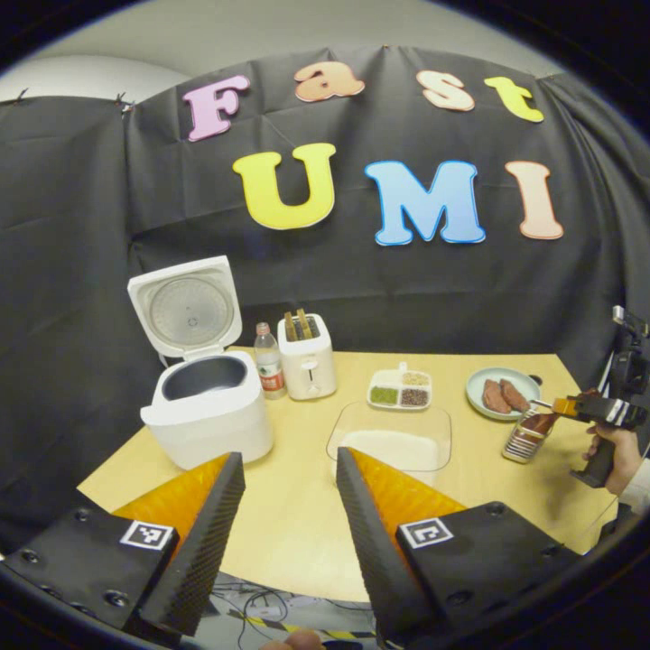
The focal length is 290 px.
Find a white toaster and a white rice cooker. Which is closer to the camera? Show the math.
White toaster: at (309, 359), depth: about 75.4 cm
White rice cooker: at (204, 416), depth: about 49.3 cm
Compare the depths: 49.3 < 75.4
Closer to the camera: white rice cooker
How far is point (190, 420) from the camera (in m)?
0.49
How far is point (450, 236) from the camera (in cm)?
80.5
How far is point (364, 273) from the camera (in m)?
0.96
